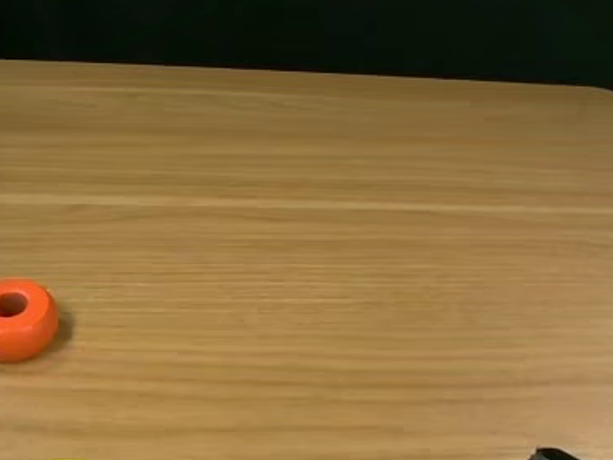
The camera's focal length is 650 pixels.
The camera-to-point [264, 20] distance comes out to 70.0 cm.
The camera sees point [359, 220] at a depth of 42.5 cm.
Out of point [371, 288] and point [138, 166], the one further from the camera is point [138, 166].
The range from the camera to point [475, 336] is 35.1 cm.
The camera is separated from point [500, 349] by 34.5 cm.
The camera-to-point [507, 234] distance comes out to 43.9 cm.
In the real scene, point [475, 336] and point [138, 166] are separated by 24.2 cm, point to point.
